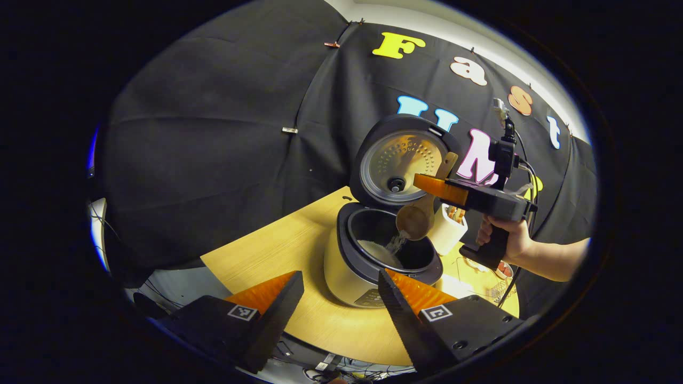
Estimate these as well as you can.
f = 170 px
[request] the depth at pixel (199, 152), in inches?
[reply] approx. 18.2 inches
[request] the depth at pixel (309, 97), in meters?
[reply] approx. 0.832 meters
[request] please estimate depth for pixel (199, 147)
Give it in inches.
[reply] approx. 17.9 inches
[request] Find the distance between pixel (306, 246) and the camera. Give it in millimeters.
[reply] approx. 420 millimeters
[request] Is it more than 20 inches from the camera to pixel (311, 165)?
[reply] yes
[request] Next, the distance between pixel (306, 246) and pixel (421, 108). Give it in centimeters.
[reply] approx. 89.3 centimeters
